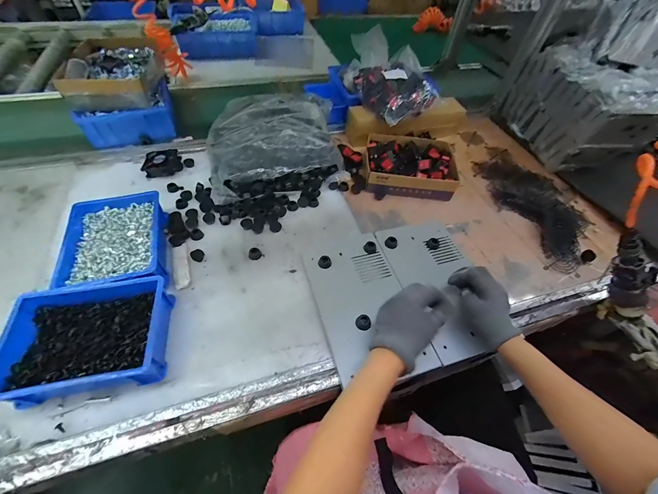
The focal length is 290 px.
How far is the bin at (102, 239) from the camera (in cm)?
51.5
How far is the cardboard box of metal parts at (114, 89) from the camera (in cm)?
72.2
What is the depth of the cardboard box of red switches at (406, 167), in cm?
69.4
